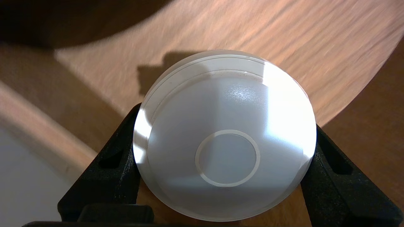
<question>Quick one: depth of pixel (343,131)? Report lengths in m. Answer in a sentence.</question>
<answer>Pixel (343,131) has a depth from the camera of 0.183 metres.</answer>
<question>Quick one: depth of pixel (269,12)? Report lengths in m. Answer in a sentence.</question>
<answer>Pixel (269,12) has a depth from the camera of 0.164 metres.</answer>
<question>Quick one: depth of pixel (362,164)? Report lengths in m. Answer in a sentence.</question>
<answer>Pixel (362,164) has a depth from the camera of 0.153 metres.</answer>
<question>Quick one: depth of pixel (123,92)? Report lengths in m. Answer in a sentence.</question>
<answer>Pixel (123,92) has a depth from the camera of 0.174 metres.</answer>
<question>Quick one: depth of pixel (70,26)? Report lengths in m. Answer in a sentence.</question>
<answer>Pixel (70,26) has a depth from the camera of 0.157 metres.</answer>
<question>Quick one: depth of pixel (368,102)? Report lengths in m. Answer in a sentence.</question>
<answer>Pixel (368,102) has a depth from the camera of 0.181 metres.</answer>
